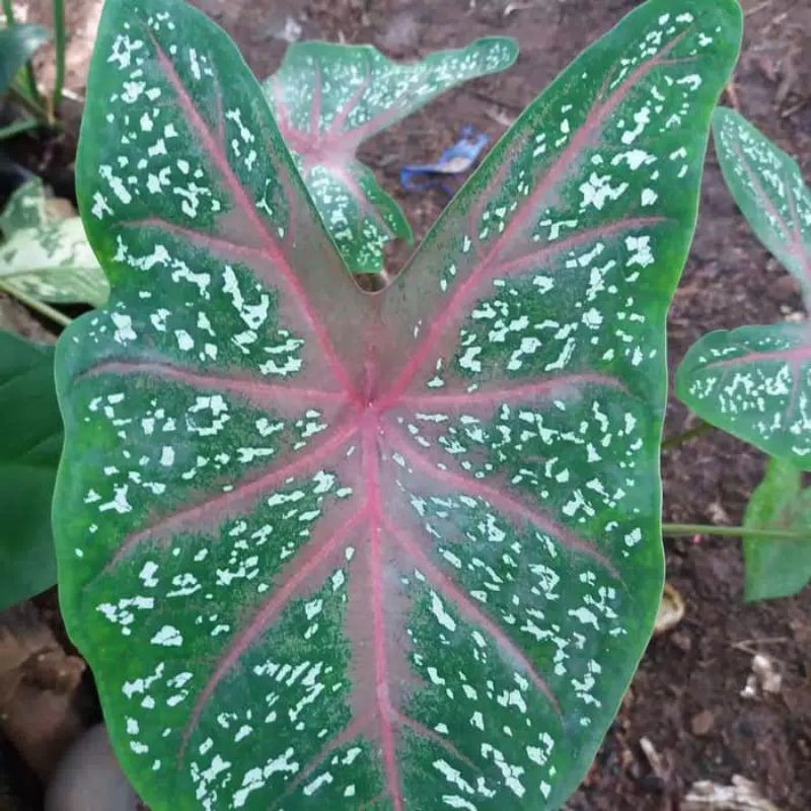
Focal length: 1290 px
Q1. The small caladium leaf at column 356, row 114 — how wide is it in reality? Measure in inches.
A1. The small caladium leaf at column 356, row 114 is roughly 3.2 inches across.

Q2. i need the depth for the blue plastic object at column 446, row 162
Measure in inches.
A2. From the viewpoint of this photo, the blue plastic object at column 446, row 162 is 26.9 inches away.

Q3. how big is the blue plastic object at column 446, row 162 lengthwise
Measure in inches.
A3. The maximum extent of the blue plastic object at column 446, row 162 is roughly 2.0 inches.

